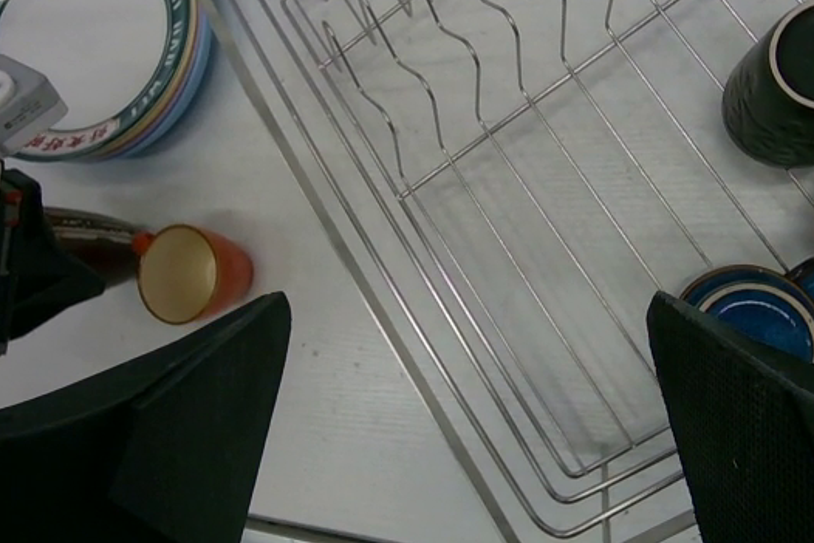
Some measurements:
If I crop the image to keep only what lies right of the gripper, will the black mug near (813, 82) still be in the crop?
yes

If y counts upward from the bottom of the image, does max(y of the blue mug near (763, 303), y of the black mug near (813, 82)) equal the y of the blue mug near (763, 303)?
no

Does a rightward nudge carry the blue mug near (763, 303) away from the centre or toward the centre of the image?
away from the centre

